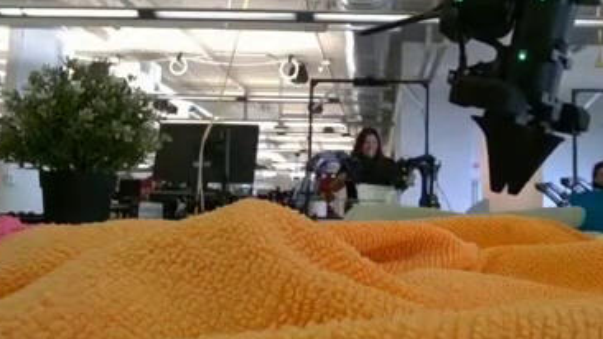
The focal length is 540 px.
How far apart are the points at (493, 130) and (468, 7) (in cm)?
13.2
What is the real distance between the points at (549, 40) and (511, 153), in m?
0.115
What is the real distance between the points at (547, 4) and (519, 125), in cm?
12.5
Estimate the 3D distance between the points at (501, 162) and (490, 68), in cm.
10.0
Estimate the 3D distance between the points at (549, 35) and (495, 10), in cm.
6.0
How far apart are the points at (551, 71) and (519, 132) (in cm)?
7.2
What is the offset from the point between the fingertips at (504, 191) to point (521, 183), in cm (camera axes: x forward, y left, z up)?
0.9, -1.9, 0.8
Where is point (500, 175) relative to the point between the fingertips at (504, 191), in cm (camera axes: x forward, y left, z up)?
-2.4, 1.1, 1.8
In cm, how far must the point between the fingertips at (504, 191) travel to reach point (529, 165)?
3.9
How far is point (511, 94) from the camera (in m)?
0.465
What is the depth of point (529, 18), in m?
0.521
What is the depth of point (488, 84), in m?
0.471
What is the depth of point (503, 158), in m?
0.522
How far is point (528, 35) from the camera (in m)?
0.524
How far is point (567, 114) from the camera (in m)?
0.572
